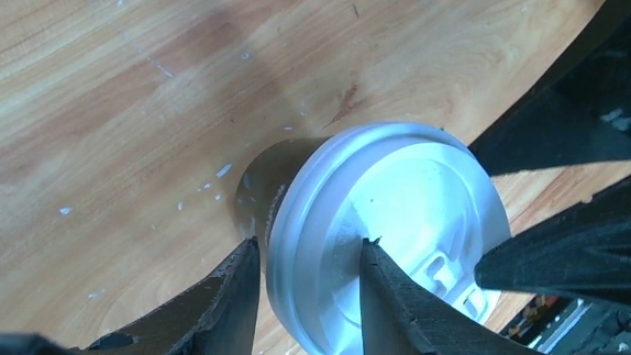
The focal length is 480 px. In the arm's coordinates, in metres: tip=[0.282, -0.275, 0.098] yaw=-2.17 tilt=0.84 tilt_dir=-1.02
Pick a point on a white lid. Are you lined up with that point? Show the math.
White lid: pixel (393, 184)
Where the gripper would land if lowered straight down: (308, 250)
Gap right in the picture ≈ 0.021 m
Gap up in the picture ≈ 0.022 m
Picture right, in the arm's axes = (cos(yaw), sin(yaw)) = (cos(-2.17), sin(-2.17)) = (-0.564, -0.826)
Picture up, in the arm's axes = (-sin(yaw), cos(yaw)) = (0.826, -0.564)
Move = gap right × picture right + gap up × picture up = 0.021 × (-0.564, -0.826) + 0.022 × (0.826, -0.564) = (0.006, -0.030) m
New position = tip + move = (0.282, -0.275) + (0.006, -0.030) = (0.288, -0.305) m
Length of the move = √(0.006² + (-0.030)²) = 0.031 m
Lined up (within 0.02 m)? 0.031 ≥ 0.02, so no
